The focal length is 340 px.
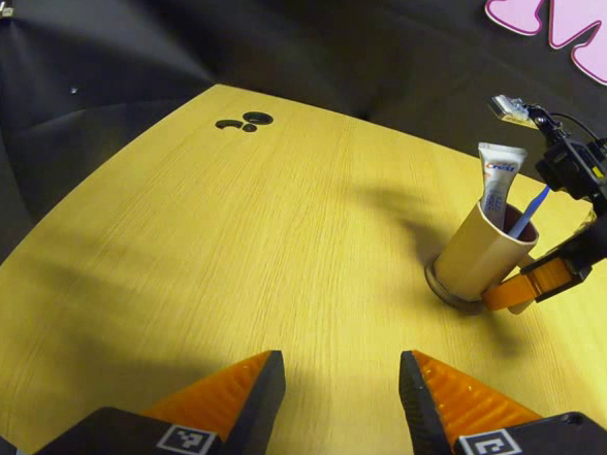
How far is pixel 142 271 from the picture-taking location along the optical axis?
0.918 ft

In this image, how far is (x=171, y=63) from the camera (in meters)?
0.549

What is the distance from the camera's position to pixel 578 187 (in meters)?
0.212

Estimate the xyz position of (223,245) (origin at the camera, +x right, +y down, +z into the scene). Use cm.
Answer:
(-8.1, 2.0, 32.8)

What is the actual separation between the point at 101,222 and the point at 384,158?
17.75 inches

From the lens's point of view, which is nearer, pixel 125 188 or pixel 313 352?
pixel 313 352

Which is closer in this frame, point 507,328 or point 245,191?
point 507,328

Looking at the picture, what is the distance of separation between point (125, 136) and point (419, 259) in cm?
61.0

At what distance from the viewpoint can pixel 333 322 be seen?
0.286m

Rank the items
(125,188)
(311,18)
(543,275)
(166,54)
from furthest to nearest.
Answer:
(166,54), (311,18), (125,188), (543,275)

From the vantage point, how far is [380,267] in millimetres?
352

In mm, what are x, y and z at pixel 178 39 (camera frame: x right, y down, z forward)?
(-257, -402, 513)

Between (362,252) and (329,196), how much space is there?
0.108 meters

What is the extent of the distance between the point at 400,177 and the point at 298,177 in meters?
0.175

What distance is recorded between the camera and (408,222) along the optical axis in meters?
0.428

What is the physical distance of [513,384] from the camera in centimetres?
25.1

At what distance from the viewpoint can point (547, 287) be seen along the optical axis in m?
0.231
